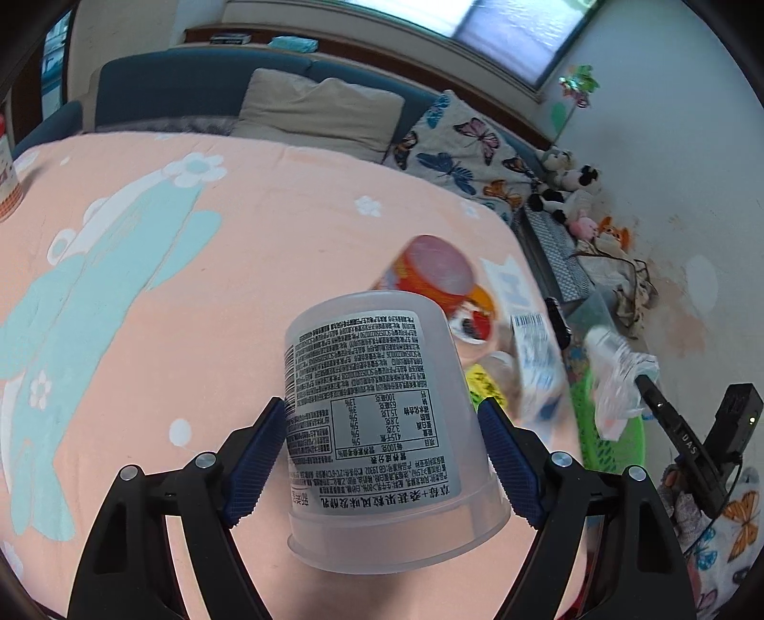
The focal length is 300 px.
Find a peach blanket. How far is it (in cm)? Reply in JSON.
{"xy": [160, 263], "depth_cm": 23.2}
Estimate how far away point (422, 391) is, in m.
0.097
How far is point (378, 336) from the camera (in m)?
0.105
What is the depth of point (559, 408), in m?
0.338
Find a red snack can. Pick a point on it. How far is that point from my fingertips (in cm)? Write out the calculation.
Where the fingertips would meet: at (380, 401), depth ≈ 13.1 cm
Red snack can: at (430, 267), depth ≈ 18.9 cm
Ahead = object depth − fingertip depth = 18.9 − 13.1 = 5.8 cm
Right of the fingertips ≈ 3.3 cm
Down from the fingertips ≈ -7.2 cm
Total distance = √(ahead² + right² + down²) = √(5.8² + 3.3² + (-7.2)²) = 9.8 cm
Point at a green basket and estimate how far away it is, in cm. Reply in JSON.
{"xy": [603, 455], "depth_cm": 29.3}
